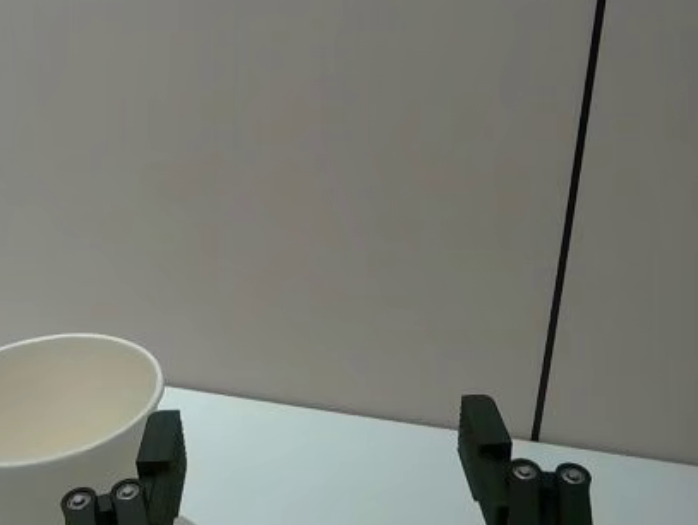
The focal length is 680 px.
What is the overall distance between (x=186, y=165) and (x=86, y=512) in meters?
0.299

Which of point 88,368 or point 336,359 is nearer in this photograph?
point 88,368

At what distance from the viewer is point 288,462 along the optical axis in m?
0.409

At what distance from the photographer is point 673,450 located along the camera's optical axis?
16.21 inches

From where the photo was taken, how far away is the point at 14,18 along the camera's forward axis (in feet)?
1.266

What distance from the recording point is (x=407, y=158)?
1.224 feet

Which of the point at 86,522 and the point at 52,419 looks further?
the point at 52,419

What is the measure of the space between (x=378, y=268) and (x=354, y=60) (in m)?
0.122

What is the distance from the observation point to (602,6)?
0.322 meters

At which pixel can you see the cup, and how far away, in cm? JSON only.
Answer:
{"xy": [47, 481], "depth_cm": 22.7}

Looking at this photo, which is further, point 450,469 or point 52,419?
point 450,469

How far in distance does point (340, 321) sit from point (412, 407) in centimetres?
7.3

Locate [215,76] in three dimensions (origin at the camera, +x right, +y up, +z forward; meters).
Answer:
(-0.076, 0.106, 0.376)

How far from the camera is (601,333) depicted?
391 millimetres

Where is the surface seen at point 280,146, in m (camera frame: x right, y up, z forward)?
(-0.040, 0.067, 0.386)

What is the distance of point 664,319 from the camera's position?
38.0 cm

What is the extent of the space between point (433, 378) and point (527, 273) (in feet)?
0.299

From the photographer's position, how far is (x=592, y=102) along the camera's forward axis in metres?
0.341
